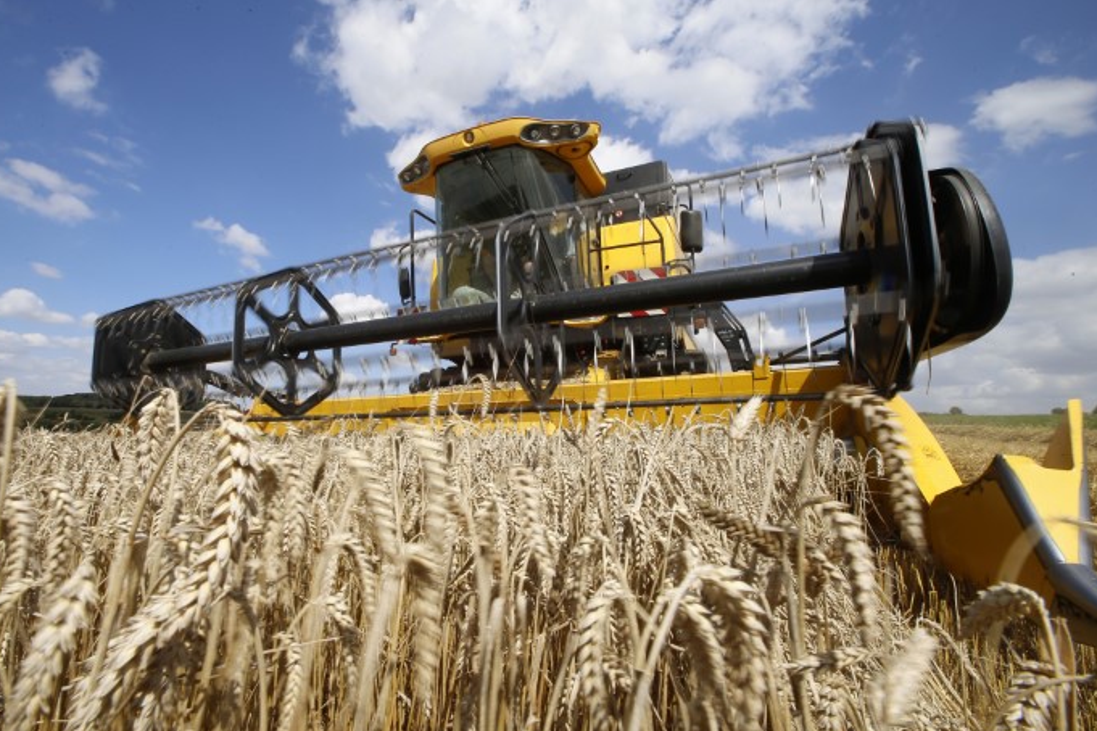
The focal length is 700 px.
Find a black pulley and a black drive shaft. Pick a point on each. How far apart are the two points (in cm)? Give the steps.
Black pulley: at (968, 260), depth ≈ 320.8 cm
Black drive shaft: at (556, 309), depth ≈ 452.2 cm
Difference across the image ≈ 171.6 cm
Depth difference = 452.2 - 320.8 = 131.4 cm
Straight-line distance = sqrt(difference across the image^2 + depth difference^2) = sqrt(171.6^2 + 131.4^2) = 216.1 cm
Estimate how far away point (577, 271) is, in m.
6.11
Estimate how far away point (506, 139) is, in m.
6.25
